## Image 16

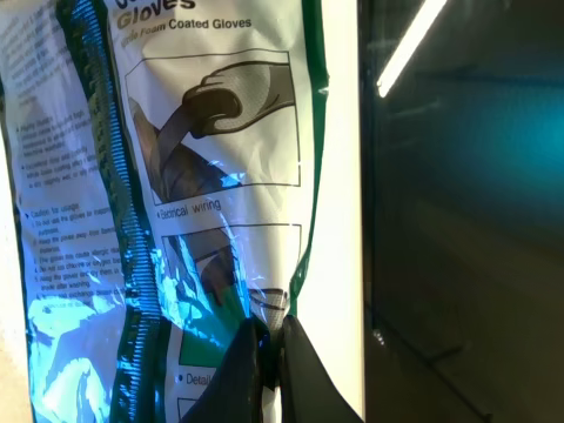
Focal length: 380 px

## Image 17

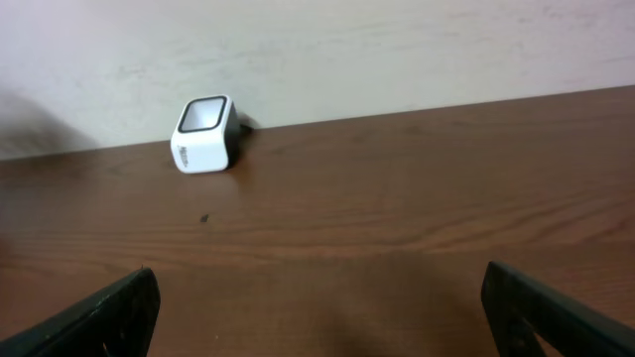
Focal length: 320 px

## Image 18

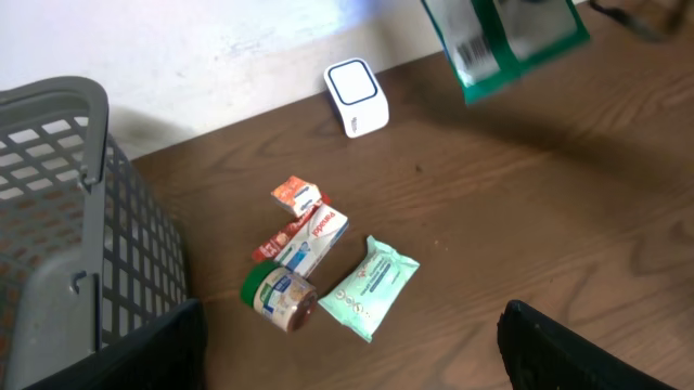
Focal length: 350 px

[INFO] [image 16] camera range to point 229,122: 90 mm
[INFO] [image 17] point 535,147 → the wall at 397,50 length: 258 mm
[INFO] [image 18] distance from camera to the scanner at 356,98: 631 mm
